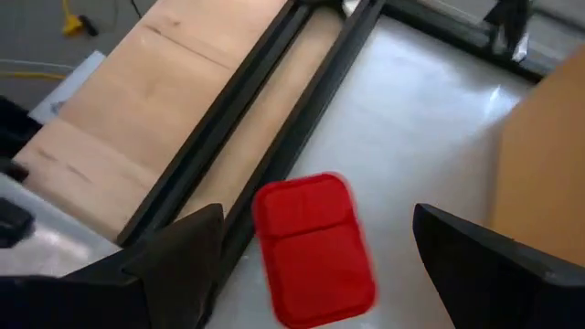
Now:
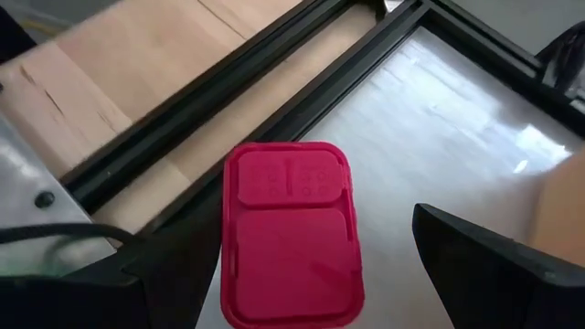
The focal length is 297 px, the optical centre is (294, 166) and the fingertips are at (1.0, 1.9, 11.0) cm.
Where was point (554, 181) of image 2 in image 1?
[510, 125]
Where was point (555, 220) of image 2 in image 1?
[515, 161]
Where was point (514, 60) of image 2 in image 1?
[467, 30]
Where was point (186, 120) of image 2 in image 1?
[202, 162]
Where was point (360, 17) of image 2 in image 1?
[325, 21]
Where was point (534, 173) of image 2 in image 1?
[494, 122]
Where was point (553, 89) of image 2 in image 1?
[505, 52]
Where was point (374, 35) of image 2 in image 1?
[343, 39]
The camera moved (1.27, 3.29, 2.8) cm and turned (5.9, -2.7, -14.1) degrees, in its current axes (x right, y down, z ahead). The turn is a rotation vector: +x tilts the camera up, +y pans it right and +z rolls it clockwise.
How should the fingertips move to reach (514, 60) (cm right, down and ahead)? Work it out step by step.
Same point in image 1: (467, 30)
Lens distortion: small
Corrected for the turn = (467, 30) rotated by (-5.9, 2.7, 14.1) degrees = (504, 109)
Parallax in y = 109 - 60 = 49 px
Pixels from centre = 109 - 166 = -57 px
Depth = (focal length * move down - pixels from centre * move ahead) / parallax = (297 * 3.29 - (-57) * 2.8) / 49 = (977.13 - (-159.6)) / 49 = 1136.73 / 49 = 23.2 cm
Right of the camera ≈ 17.4 cm
Down from the camera ≈ -8.5 cm
Offset = (right, down, depth) - fingertips = (17.4, -8.5, 23.2) - (1.0, 1.9, 11.0) = (16.4, -10.4, 12.2) cm
Between the fingers? no
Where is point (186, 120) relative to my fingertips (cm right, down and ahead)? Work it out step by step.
Same point in image 1: (202, 162)
Lens distortion: small
Corrected for the turn = (202, 162) rotated by (-5.9, 2.7, 14.1) degrees = (217, 172)
Parallax in y = 172 - 120 = 52 px
Pixels from centre = 172 - 166 = 6 px
Depth = (focal length * move down - pixels from centre * move ahead) / parallax = (297 * 3.29 - 6 * 2.8) / 52 = (977.13 - 16.8) / 52 = 960.33 / 52 = 18.5 cm
Right of the camera = (x - centre x) * depth / focal length = (186 - 294) * 18.5 / 297 = -6.7 cm
Down from the camera = (y - centre y) * depth / focal length = (120 - 166) * 18.5 / 297 = -2.9 cm
Offset = (right, down, depth) - fingertips = (-6.7, -2.9, 18.5) - (1.0, 1.9, 11.0) = (-7.7, -4.8, 7.5) cm
Between the fingers? no
